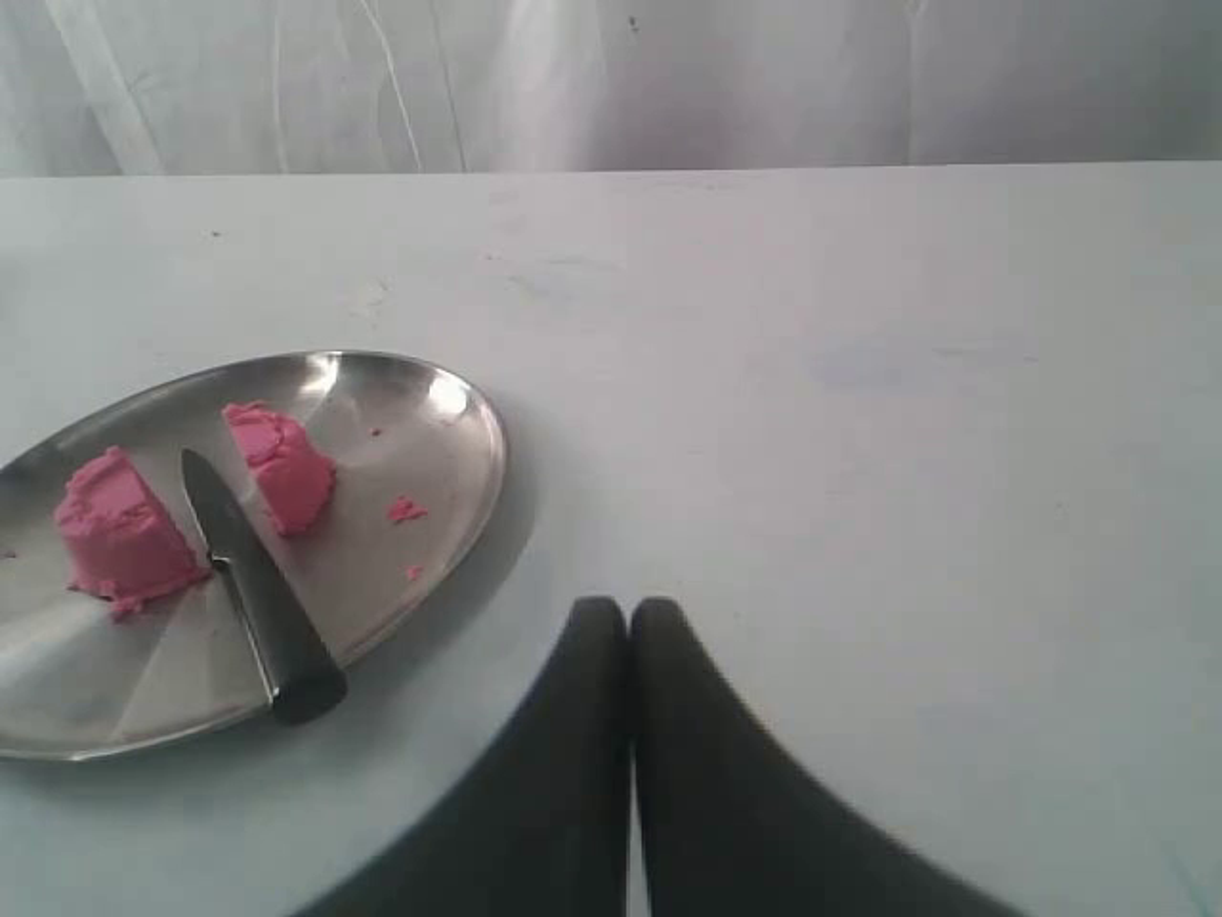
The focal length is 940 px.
To fit around the pink dough at (294, 476), the fingers should spread 3.1 cm.
The estimated distance from the pink dough at (294, 476) to the plate at (96, 686) is 11.5 cm.
